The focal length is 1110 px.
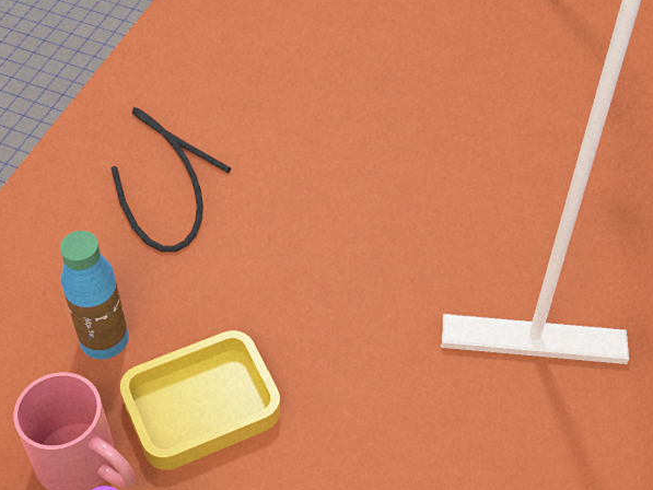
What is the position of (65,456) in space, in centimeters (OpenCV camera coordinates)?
(-19.8, 16.0, 83.9)

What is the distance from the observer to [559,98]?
1.170 metres

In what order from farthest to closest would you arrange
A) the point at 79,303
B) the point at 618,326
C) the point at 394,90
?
the point at 394,90, the point at 618,326, the point at 79,303

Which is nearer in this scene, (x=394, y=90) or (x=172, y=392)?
(x=172, y=392)

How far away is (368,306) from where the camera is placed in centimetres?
100.8

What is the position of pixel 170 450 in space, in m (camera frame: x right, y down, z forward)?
(-0.126, 0.165, 0.894)

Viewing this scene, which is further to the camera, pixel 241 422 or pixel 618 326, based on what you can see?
pixel 618 326

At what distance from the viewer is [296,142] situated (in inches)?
44.46

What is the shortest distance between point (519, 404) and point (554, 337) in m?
0.070

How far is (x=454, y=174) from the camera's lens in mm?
1105

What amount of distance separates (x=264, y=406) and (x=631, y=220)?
40.2cm

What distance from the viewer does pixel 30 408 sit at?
0.872 meters

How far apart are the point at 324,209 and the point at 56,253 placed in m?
0.258

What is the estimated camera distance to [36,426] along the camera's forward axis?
35.19 inches

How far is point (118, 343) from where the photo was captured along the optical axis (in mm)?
965

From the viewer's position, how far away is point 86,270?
0.882 m

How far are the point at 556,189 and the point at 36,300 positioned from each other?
50.8 centimetres
